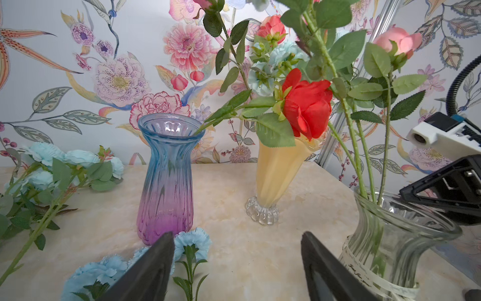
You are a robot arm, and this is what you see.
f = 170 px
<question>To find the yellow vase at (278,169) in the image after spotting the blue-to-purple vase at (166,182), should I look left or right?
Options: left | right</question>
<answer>right</answer>
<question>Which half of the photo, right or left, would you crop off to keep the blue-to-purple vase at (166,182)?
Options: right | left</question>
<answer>right</answer>
